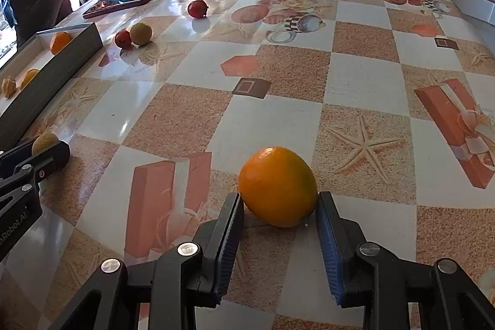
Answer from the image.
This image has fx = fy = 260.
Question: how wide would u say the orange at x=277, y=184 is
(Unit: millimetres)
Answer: 35

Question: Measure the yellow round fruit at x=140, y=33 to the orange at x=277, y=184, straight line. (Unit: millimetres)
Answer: 235

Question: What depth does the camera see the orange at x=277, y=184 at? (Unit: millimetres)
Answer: 103

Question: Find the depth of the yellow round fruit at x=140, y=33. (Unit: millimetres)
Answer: 237

